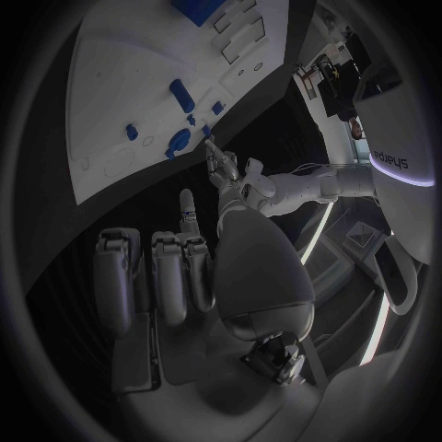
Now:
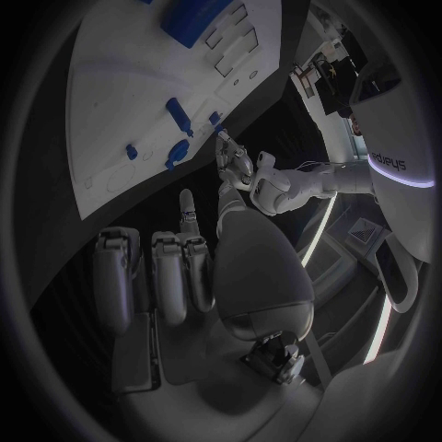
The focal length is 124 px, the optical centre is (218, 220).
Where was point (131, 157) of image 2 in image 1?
[131, 138]
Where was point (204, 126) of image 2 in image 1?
[207, 116]
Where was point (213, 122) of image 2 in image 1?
[216, 113]
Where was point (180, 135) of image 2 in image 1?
[183, 123]
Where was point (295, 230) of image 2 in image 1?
[293, 231]
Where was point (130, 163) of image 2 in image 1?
[129, 147]
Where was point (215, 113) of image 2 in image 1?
[218, 103]
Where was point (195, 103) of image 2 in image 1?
[200, 89]
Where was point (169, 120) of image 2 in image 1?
[173, 103]
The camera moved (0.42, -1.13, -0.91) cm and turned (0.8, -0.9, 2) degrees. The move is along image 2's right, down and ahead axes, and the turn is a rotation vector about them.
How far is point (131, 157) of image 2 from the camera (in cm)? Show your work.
In image 1: (131, 138)
Lens distortion: too large to triangulate
Depth by eye ≈ 13.0 cm
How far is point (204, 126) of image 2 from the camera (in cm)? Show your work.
In image 1: (207, 116)
Lens distortion: too large to triangulate
Depth by eye ≈ 29.2 cm
